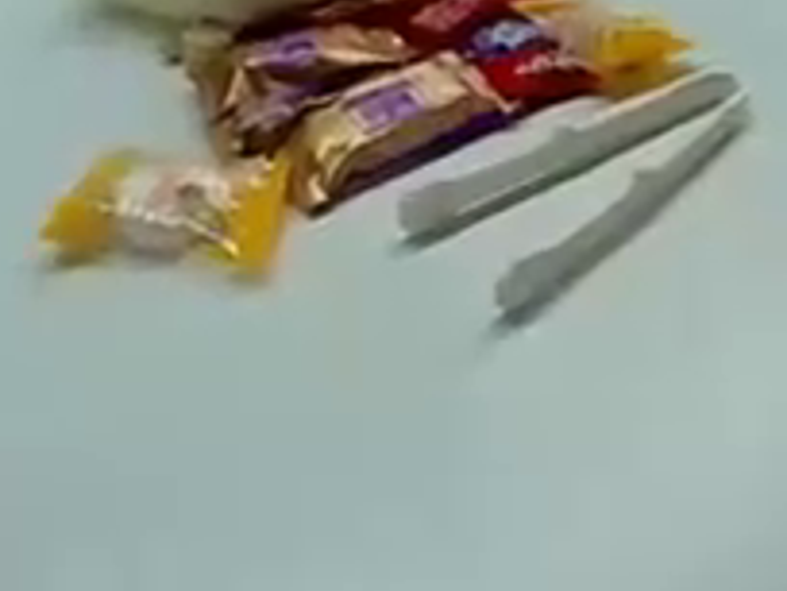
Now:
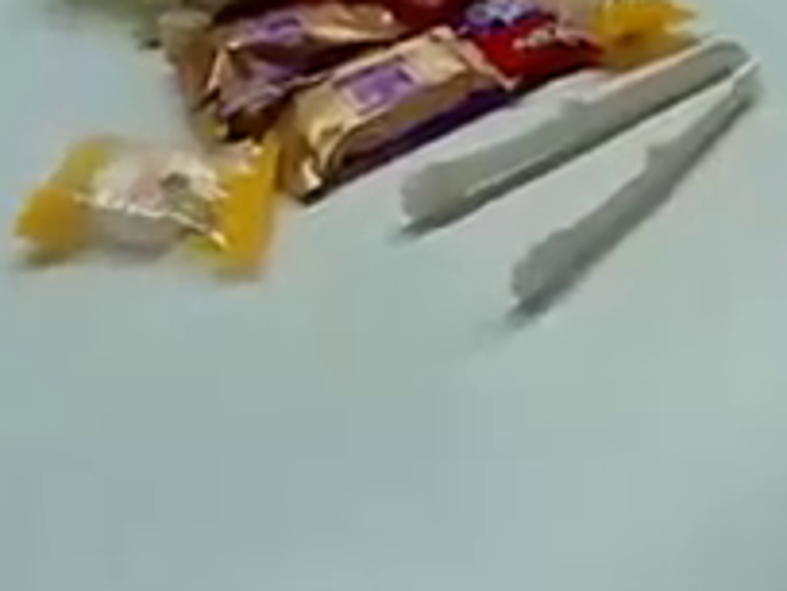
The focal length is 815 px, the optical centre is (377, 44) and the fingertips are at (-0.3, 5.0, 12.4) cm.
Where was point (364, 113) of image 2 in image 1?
[369, 133]
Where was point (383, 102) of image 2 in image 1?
[388, 122]
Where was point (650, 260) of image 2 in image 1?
[633, 279]
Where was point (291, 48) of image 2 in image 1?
[304, 69]
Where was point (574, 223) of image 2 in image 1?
[558, 243]
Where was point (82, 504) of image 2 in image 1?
[93, 489]
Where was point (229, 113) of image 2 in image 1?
[244, 129]
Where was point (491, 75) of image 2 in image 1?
[492, 99]
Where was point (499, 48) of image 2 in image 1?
[502, 73]
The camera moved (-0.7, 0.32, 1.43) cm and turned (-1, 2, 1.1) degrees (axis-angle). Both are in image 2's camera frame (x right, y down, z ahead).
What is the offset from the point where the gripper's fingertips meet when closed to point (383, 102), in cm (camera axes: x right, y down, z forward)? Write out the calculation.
In image 1: (388, 122)
Lens distortion: small
Corrected for the turn = (388, 122) rotated by (1, -2, -1.1) degrees = (361, 108)
Parallax in x = 361 - 383 = -22 px
Pixels from centre = 361 - 377 = -16 px
Depth = (focal length · move right - pixels from centre · move ahead) / parallax = (815 · (-0.7) - (-16) · 1.43) / (-22) = (-570.5 - (-22.88)) / (-22) = -547.62 / (-22) = 24.9 cm
Right of the camera = (x - centre x) · depth / focal length = (383 - 377) · 24.9 / 815 = 0.2 cm
Down from the camera = (y - centre y) · depth / focal length = (102 - 44) · 24.9 / 815 = 1.8 cm
From the fingertips = (right, down, depth) - fingertips = (0.2, 1.8, 24.9) - (-0.3, 5.0, 12.4) = (0.5, -3.2, 12.5) cm
Between the fingers? no
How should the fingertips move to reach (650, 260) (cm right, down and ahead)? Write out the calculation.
In image 1: (633, 279)
Lens distortion: noticeable, but triangulation still works here
Corrected for the turn = (633, 279) rotated by (1, -2, -1.1) degrees = (605, 257)
Parallax in x = 605 - 650 = -45 px
Pixels from centre = 605 - 377 = 228 px
Depth = (focal length · move right - pixels from centre · move ahead) / parallax = (815 · (-0.7) - 228 · 1.43) / (-45) = (-570.5 - 326.04) / (-45) = -896.54 / (-45) = 19.9 cm
Right of the camera ≈ 7.1 cm
Down from the camera ≈ 5.6 cm
From the fingertips = (right, down, depth) - fingertips = (7.1, 5.6, 19.9) - (-0.3, 5.0, 12.4) = (7.4, 0.6, 7.5) cm
Between the fingers? no
